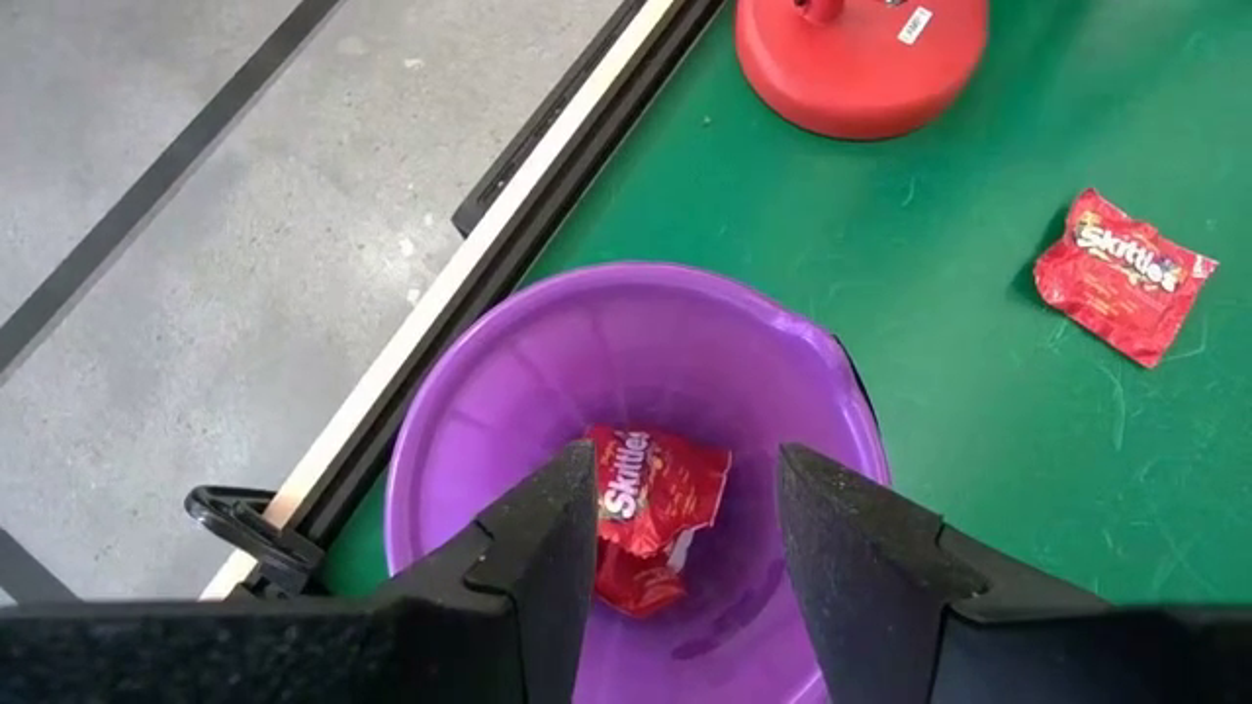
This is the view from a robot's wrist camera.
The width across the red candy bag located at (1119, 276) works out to 7.6 cm.
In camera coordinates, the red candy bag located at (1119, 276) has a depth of 34.5 cm.
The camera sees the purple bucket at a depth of 26.7 cm.
